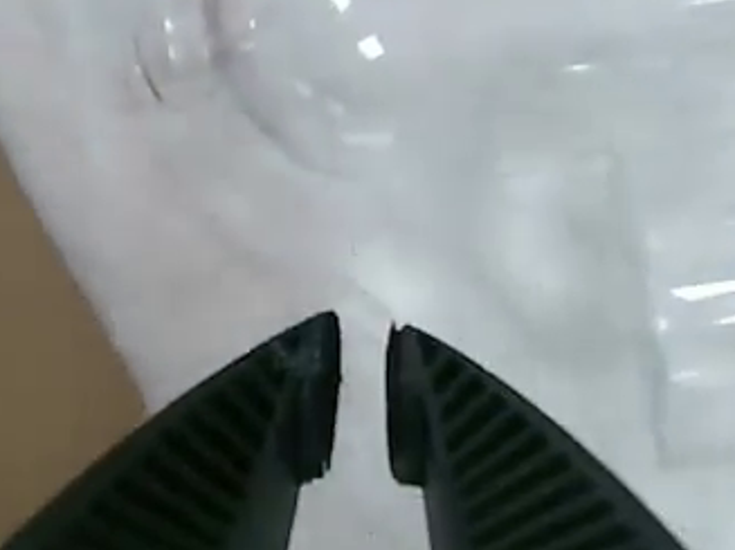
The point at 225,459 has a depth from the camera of 0.110 metres.
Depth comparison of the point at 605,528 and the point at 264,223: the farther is the point at 264,223.
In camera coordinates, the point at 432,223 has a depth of 0.155 metres.
